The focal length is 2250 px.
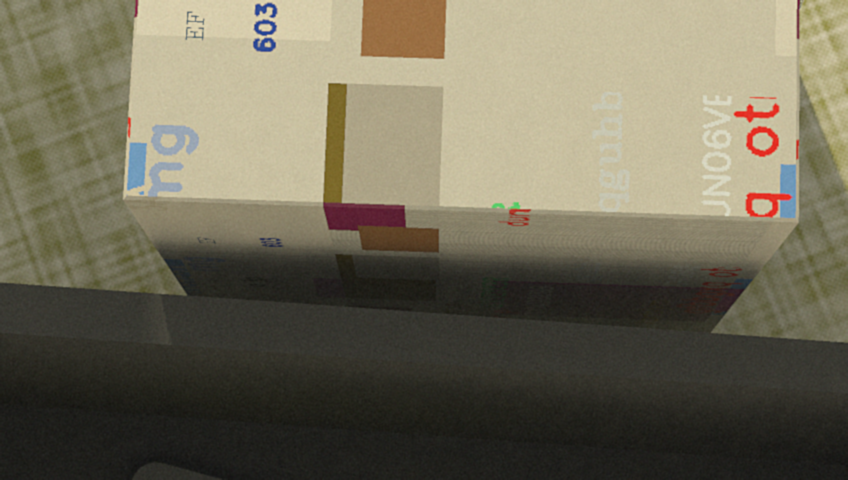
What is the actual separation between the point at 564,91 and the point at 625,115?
0.015 meters

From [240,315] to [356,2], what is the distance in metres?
0.084

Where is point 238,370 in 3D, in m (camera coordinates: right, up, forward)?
(-0.048, -0.034, 0.579)

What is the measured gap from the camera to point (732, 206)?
0.501m

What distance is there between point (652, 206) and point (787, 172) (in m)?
0.031

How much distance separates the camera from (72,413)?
0.705 m

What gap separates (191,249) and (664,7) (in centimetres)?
13.5

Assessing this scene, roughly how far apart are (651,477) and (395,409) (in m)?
0.102

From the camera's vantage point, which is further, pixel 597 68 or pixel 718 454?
pixel 718 454

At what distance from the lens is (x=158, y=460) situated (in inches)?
27.35

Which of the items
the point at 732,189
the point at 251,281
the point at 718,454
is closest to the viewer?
the point at 732,189

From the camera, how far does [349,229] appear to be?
0.528 metres

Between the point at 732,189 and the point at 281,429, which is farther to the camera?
the point at 281,429

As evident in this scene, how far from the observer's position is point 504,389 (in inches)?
22.75

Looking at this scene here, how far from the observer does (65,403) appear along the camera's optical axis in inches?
27.15

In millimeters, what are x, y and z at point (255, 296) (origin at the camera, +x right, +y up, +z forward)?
(-47, -16, 629)

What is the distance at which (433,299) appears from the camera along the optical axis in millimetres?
623

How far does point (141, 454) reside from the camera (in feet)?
2.306

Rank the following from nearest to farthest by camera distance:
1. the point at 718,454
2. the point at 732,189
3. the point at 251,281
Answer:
the point at 732,189
the point at 251,281
the point at 718,454

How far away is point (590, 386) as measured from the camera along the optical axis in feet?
1.836

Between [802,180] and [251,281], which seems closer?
[251,281]

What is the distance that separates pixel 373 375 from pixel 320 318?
3.4 cm

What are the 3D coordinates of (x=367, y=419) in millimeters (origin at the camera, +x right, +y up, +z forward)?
(-17, -54, 672)
